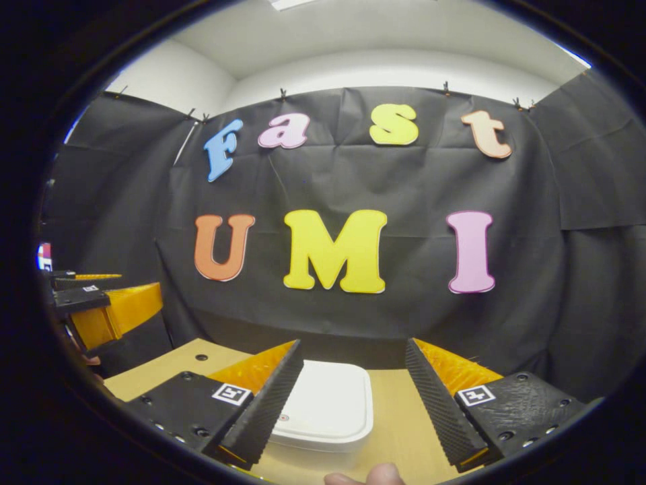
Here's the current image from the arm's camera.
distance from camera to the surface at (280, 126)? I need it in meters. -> roughly 0.839m
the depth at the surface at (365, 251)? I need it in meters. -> roughly 0.684m
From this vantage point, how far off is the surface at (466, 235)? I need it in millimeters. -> roughly 572mm
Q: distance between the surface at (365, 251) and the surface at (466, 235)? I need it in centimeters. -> roughly 34.2cm
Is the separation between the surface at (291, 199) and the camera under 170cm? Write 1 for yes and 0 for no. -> 1
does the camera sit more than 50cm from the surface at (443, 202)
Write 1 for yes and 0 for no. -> 1
